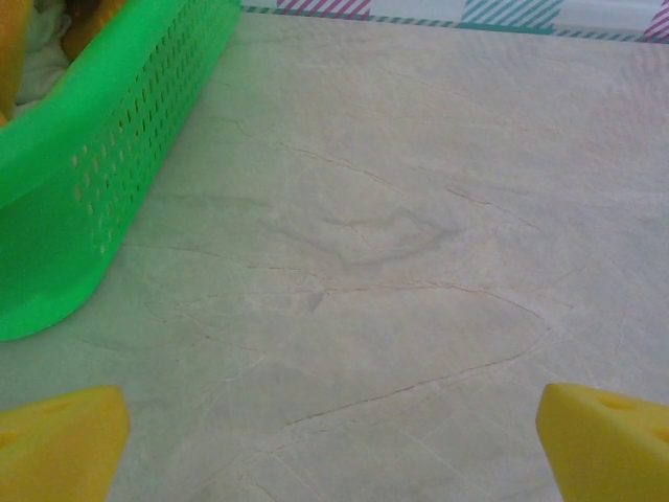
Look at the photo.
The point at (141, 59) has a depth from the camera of 123 millimetres.
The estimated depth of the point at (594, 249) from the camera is 205 millimetres.
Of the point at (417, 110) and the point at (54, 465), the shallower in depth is the point at (54, 465).
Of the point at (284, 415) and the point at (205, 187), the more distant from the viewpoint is the point at (205, 187).
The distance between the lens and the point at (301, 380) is 156 millimetres.
